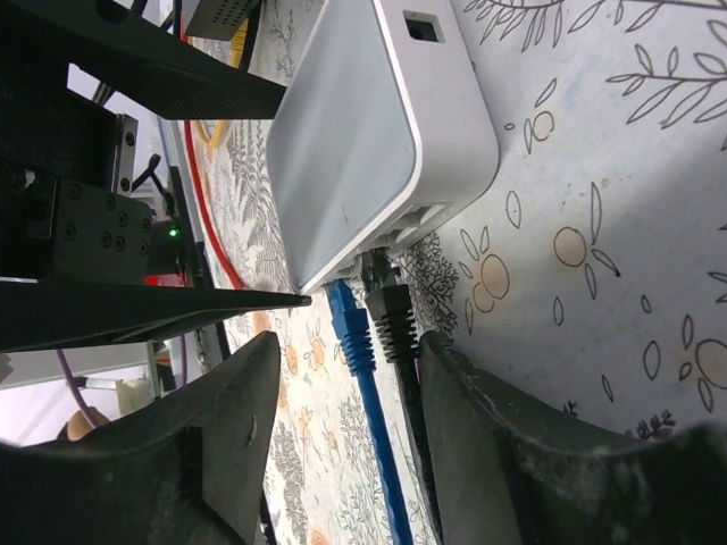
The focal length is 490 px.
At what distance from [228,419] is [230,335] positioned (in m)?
0.349

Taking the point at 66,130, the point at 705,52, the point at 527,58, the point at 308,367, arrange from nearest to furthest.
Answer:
1. the point at 705,52
2. the point at 527,58
3. the point at 66,130
4. the point at 308,367

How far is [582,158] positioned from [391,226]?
49mm

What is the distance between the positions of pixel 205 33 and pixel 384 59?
0.194 meters

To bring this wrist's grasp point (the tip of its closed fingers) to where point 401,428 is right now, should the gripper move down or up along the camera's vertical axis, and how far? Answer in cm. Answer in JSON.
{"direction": "down", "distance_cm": 3.5}

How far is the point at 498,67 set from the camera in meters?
0.115

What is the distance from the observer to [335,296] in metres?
0.174

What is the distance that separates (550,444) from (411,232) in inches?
3.37

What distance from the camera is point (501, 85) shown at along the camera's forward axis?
11.5 centimetres

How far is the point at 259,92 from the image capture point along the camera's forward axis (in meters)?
0.181

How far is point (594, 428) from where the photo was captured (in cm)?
7.5

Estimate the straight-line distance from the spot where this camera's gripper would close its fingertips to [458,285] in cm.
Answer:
3.7

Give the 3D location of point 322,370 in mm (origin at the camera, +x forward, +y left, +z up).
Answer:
(238, 20, -48)

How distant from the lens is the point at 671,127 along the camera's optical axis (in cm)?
8.2

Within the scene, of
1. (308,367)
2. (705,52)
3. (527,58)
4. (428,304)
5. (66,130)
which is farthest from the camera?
(308,367)

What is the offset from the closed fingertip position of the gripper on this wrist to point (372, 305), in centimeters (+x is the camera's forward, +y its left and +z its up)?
(0.2, -0.7, 1.0)

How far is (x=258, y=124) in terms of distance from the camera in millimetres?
282

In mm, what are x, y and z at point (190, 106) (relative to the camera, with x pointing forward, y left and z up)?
(195, 69, 67)

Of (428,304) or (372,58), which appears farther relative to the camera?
(428,304)

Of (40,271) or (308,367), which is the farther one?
(308,367)

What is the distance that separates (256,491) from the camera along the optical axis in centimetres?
10.9

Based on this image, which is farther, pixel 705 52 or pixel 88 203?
pixel 88 203

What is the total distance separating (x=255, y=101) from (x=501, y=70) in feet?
0.347

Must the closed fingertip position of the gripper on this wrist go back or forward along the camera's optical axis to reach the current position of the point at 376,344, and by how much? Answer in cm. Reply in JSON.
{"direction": "forward", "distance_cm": 3.5}

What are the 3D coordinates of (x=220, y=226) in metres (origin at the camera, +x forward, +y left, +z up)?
(0.403, 0.118, 0.038)

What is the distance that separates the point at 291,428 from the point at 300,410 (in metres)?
0.026

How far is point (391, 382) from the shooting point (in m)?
0.177
